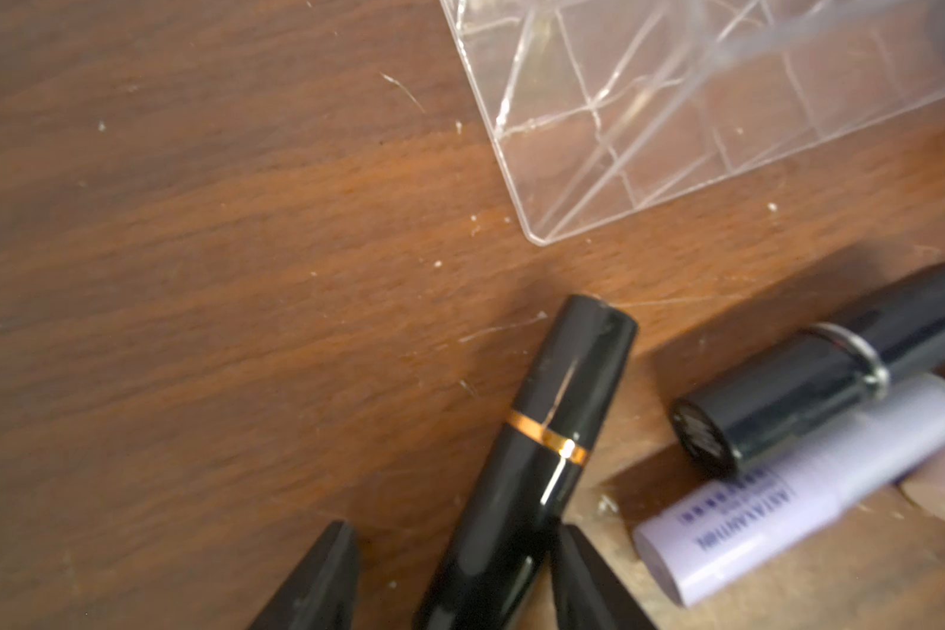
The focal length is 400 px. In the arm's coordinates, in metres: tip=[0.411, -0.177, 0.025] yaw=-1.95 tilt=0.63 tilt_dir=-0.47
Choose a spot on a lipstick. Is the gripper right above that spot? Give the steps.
Lipstick: pixel (502, 539)
Where the gripper would land: (449, 531)
Error right in the picture ≈ 0.010 m
Error up in the picture ≈ 0.002 m
Picture right, in the arm's axes = (cos(yaw), sin(yaw)) = (cos(-1.95), sin(-1.95)) = (-0.370, -0.929)
Picture up, in the arm's axes = (-sin(yaw), cos(yaw)) = (0.929, -0.370)
Move = error right × picture right + error up × picture up = 0.010 × (-0.370, -0.929) + 0.002 × (0.929, -0.370) = (-0.002, -0.010) m
Target = tip + move = (0.411, -0.177) + (-0.002, -0.010) = (0.409, -0.187) m
Distance to move = √((-0.002)² + (-0.010)²) = 0.010 m
Lined up (within 0.02 m)? 0.010 < 0.02, so yes
